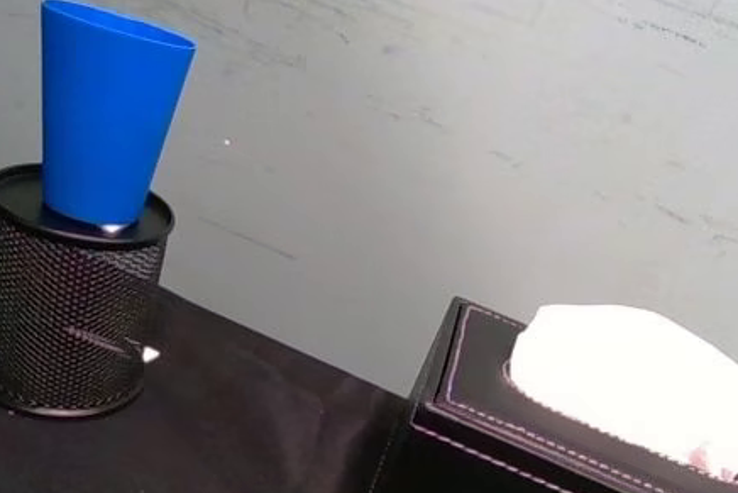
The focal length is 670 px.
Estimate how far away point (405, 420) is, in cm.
28.6
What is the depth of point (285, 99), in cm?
65.4
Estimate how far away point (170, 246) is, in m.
0.76
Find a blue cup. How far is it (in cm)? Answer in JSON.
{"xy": [115, 68], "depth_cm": 25.5}
